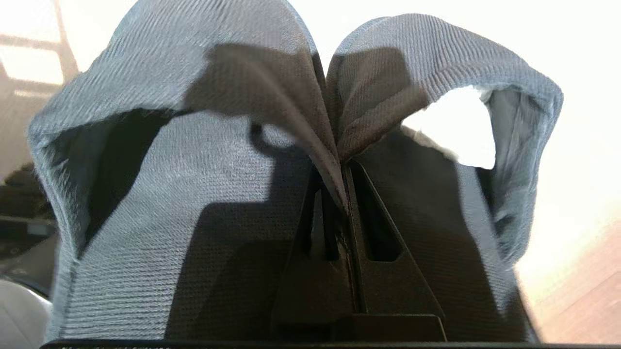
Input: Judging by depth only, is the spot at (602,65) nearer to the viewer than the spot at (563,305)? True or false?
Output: True.
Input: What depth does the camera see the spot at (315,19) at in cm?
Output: Somewhere near 38.1 centimetres.
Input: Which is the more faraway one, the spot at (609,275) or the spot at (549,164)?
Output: The spot at (609,275) sits farther back.
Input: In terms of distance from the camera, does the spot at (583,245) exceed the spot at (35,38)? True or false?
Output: True.
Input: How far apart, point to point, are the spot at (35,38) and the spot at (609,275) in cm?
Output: About 95.4 centimetres, straight-line.
